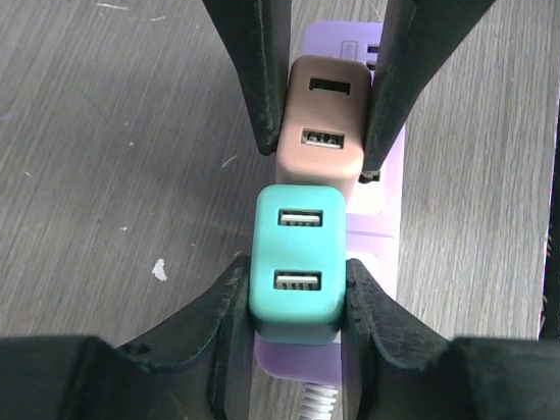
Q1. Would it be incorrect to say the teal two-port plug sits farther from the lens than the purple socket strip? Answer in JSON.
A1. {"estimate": "yes"}

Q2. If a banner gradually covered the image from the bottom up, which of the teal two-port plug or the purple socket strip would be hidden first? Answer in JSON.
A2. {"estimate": "the teal two-port plug"}

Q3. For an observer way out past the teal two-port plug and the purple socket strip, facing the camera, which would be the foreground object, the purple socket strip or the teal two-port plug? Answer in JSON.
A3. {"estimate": "the purple socket strip"}

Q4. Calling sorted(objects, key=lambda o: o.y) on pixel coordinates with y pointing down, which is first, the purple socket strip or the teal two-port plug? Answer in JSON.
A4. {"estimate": "the purple socket strip"}

